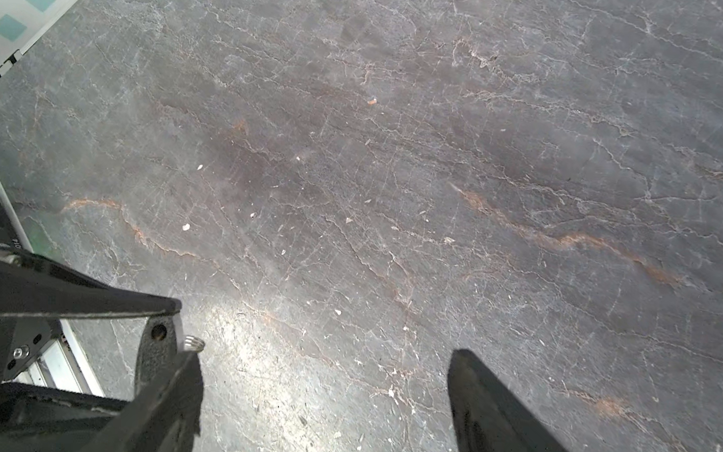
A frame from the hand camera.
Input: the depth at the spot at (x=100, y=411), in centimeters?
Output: 12.2 centimeters.
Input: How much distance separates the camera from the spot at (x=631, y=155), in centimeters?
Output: 30.3 centimeters.
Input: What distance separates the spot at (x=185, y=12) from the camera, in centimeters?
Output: 36.5 centimeters.
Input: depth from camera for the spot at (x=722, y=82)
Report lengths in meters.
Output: 0.303 meters.
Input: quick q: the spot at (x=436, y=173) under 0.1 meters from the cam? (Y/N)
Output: N.
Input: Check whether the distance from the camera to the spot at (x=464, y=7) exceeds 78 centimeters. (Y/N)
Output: N.
